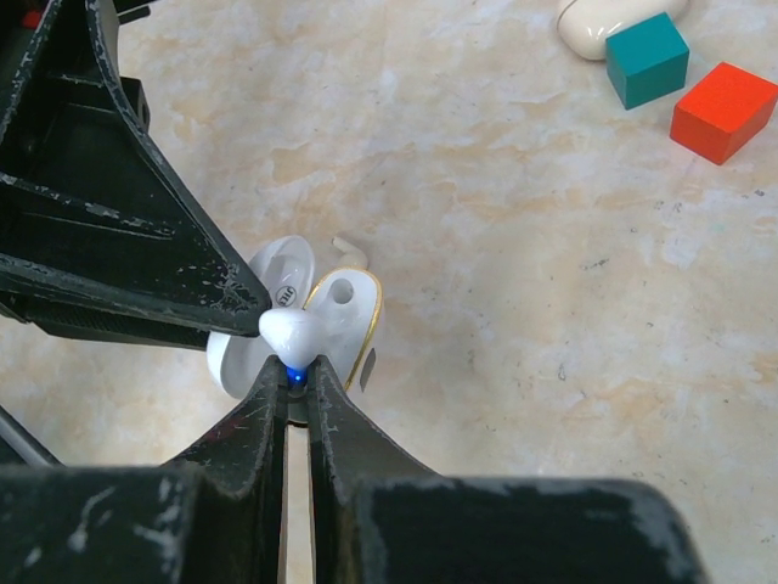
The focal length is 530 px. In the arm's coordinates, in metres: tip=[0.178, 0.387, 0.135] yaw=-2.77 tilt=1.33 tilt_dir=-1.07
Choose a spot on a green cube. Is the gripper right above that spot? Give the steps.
Green cube: at (647, 49)
Spot straight below the gripper: (428, 434)
Gap right in the picture: about 0.124 m
Gap up in the picture: about 0.150 m
Picture right, in the arm's axes = (cos(yaw), sin(yaw)) = (cos(-2.77), sin(-2.77)) = (-0.932, -0.363)
Picture up, in the arm's axes = (-sin(yaw), cos(yaw)) = (0.363, -0.932)
Move = gap right * picture right + gap up * picture up = 0.124 * (-0.932, -0.363) + 0.150 * (0.363, -0.932) = (-0.061, -0.185) m
New position = tip + move = (0.178, 0.387) + (-0.061, -0.185) = (0.117, 0.202) m
Length of the move = sqrt((-0.061)^2 + (-0.185)^2) = 0.195 m
Lined up (within 0.02 m)? 0.195 >= 0.02, so no
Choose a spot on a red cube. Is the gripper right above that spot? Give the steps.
Red cube: at (722, 112)
Spot straight below the gripper: (428, 434)
Gap right in the picture: about 0.140 m
Gap up in the picture: about 0.109 m
Picture right, in the arm's axes = (cos(yaw), sin(yaw)) = (cos(-2.77), sin(-2.77)) = (-0.932, -0.363)
Picture up, in the arm's axes = (-sin(yaw), cos(yaw)) = (0.363, -0.932)
Move = gap right * picture right + gap up * picture up = 0.140 * (-0.932, -0.363) + 0.109 * (0.363, -0.932) = (-0.091, -0.152) m
New position = tip + move = (0.178, 0.387) + (-0.091, -0.152) = (0.087, 0.235) m
Length of the move = sqrt((-0.091)^2 + (-0.152)^2) = 0.177 m
Lined up (within 0.02 m)? 0.177 >= 0.02, so no
